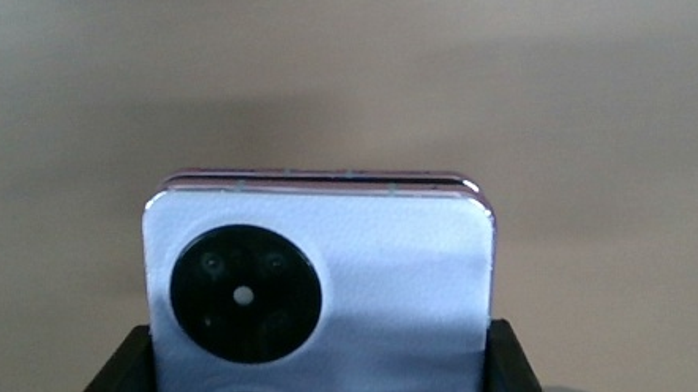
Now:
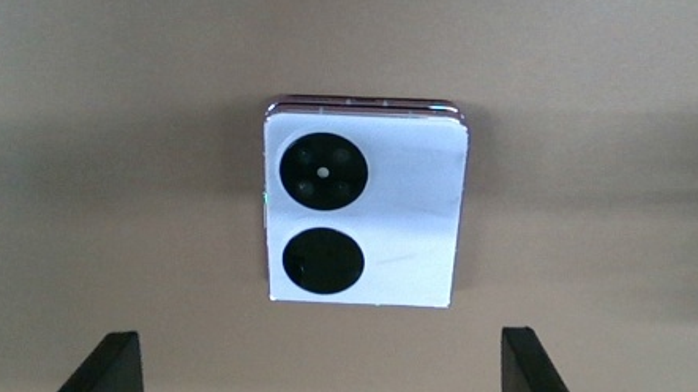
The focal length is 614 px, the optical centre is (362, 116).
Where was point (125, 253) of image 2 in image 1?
[668, 253]
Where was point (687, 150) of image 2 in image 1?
out of view
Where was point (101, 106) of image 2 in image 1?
[669, 111]
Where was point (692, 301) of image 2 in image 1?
out of view
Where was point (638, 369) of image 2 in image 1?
out of view
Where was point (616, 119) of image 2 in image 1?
out of view
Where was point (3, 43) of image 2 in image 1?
[587, 67]
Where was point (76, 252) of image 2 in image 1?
[621, 260]
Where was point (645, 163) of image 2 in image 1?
out of view
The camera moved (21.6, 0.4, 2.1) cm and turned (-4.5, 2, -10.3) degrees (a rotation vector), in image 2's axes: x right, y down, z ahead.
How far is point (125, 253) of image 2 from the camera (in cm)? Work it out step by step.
Match in image 1: (668, 253)
Lens distortion: small
Without the rotation = (668, 253) rotated by (4.5, -2, 10.3) degrees = (613, 250)
Disparity in x = 613 − 125 = 488 px
Pixels from centre = 613 − 362 = 251 px
Depth = (focal length × move right − pixels from centre × move ahead) / disparity = (614 × 21.6 − 251 × 2.1) / 488 = (13262.4 − 527.1) / 488 = 12735.3 / 488 = 26.1 cm
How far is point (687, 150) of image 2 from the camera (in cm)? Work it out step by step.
Match in image 1: out of view, so can't triangulate
Estimated depth ≈ 23.2 cm
